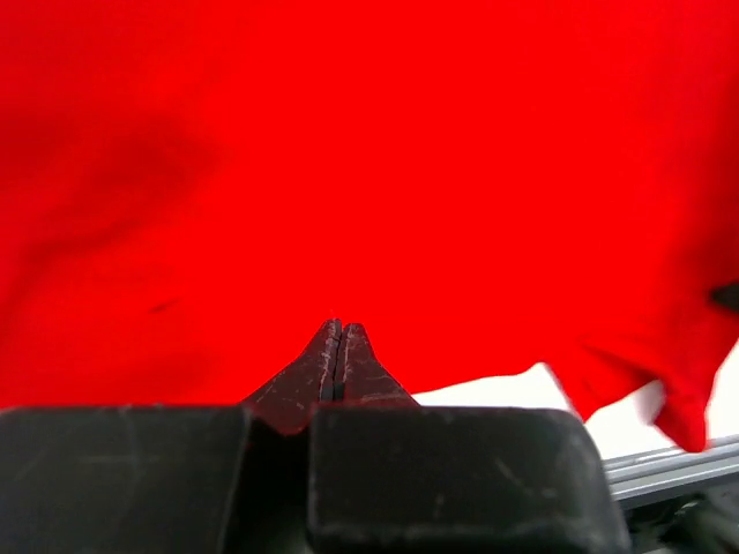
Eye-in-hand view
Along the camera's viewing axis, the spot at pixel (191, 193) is 8.4 inches out.
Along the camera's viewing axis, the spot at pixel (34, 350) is 8.5 inches out.
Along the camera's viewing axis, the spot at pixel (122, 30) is 7.2 inches out.
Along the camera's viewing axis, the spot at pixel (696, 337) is 13.8 inches out.
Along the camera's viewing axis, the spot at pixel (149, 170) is 8.0 inches out.
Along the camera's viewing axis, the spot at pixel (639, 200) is 11.4 inches out.
